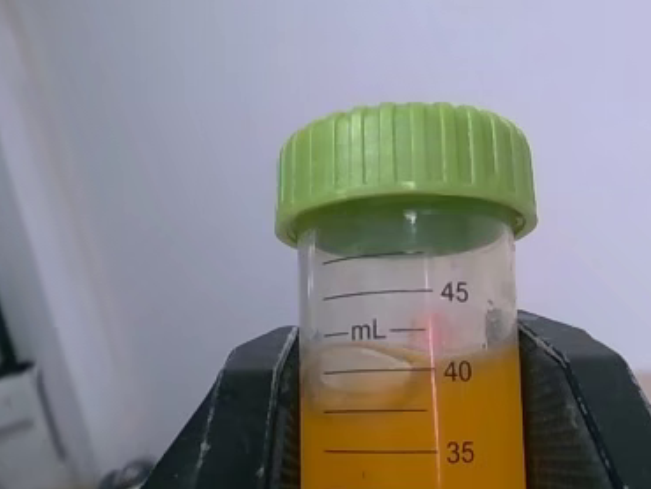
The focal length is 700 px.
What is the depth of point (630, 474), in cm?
6.3
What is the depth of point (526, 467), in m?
0.089
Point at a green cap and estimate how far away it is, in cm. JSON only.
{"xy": [391, 148], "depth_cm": 7.8}
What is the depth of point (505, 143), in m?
0.083
